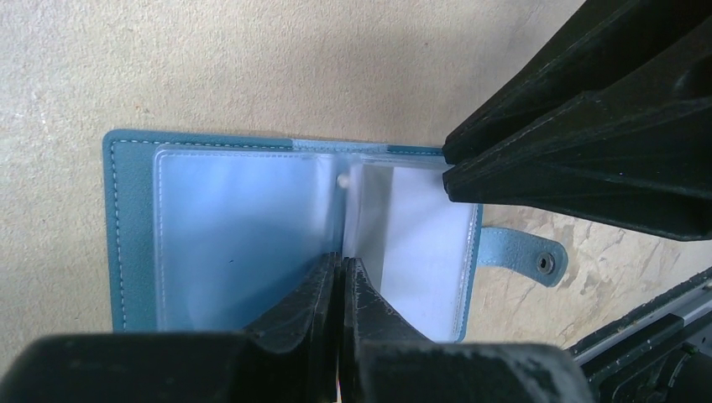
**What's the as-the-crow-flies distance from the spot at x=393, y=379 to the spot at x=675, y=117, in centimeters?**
My estimate is 8.9cm.

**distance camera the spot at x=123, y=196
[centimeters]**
Approximately 11.5cm.

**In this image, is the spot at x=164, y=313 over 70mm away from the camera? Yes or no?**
Yes

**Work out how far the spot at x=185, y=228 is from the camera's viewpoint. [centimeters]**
The depth is 12.4cm.

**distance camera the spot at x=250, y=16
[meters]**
The camera is 0.122m from the spot at x=250, y=16.

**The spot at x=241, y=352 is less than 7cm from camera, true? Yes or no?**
Yes

